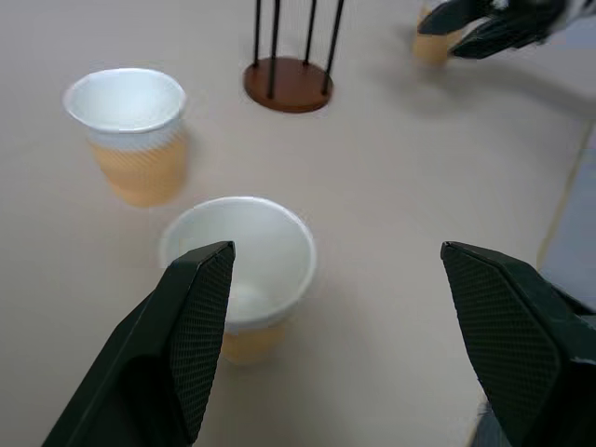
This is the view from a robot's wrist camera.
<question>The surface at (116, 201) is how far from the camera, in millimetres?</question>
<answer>281</answer>
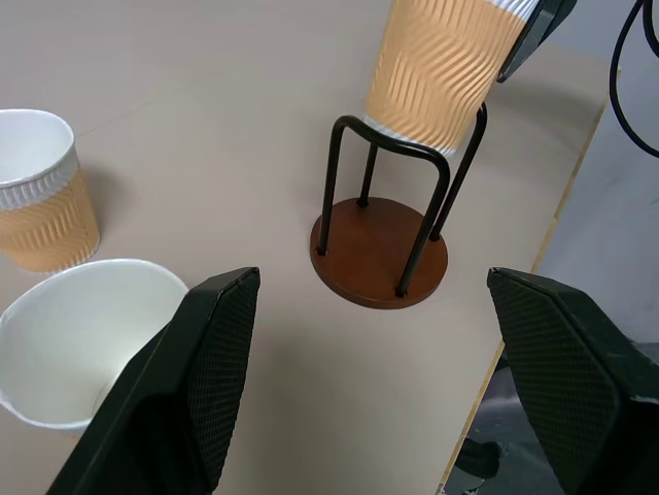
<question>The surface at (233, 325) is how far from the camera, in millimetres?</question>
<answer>83</answer>
